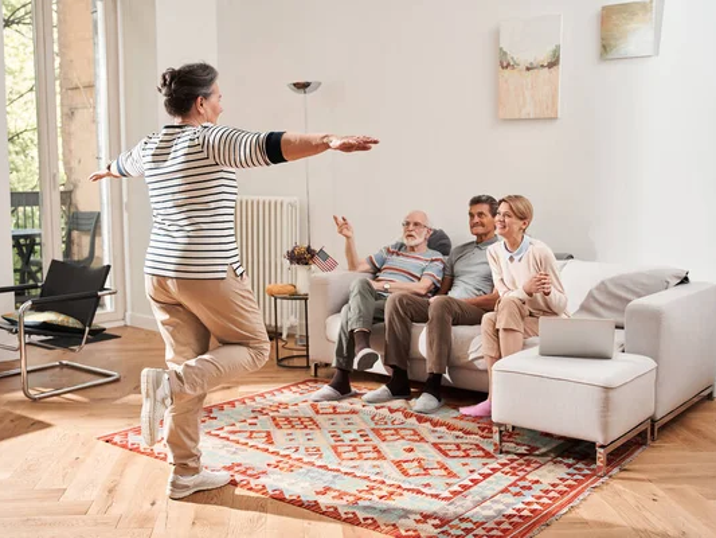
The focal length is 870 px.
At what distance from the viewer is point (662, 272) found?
4239 millimetres

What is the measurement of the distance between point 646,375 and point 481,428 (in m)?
0.76

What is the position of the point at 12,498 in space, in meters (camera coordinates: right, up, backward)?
(-1.25, -0.83, -3.16)

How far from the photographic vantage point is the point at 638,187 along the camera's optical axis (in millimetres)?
4574

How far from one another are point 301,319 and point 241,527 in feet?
9.98

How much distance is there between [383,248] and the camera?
5.12m

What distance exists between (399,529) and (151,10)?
477cm

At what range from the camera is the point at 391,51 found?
5.43 metres

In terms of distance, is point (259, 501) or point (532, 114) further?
point (532, 114)

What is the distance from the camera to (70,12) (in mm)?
6344

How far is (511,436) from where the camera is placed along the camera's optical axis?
378 cm

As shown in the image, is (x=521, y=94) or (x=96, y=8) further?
(x=96, y=8)

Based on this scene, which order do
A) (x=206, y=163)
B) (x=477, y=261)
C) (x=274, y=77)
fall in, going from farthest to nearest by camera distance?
(x=274, y=77) → (x=477, y=261) → (x=206, y=163)

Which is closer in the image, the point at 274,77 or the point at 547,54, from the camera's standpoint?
the point at 547,54

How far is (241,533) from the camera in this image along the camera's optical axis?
283 cm

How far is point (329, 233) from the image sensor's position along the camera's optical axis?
5.86 meters

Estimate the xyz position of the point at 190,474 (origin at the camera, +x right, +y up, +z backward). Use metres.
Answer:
(-0.61, -0.75, -3.18)

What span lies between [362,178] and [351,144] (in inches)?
123

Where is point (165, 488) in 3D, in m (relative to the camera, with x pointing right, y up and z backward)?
(-0.71, -0.81, -3.23)

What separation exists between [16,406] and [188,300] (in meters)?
1.98

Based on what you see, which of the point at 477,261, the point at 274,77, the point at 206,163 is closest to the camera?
the point at 206,163

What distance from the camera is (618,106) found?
15.1 ft

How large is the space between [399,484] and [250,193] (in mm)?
3458
